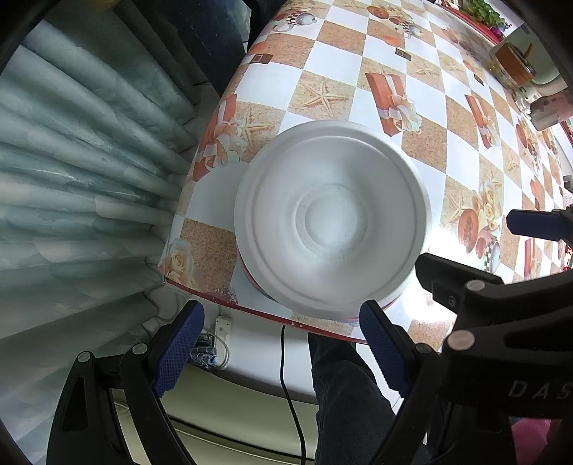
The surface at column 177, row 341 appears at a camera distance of 8 centimeters.
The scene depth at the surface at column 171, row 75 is 45 centimeters.
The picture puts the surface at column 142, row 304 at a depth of 77 centimeters.
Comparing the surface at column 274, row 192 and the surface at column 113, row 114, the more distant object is the surface at column 113, row 114.
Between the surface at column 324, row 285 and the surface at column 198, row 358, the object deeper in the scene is the surface at column 198, row 358.
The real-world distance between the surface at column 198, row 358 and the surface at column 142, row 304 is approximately 33 centimeters.
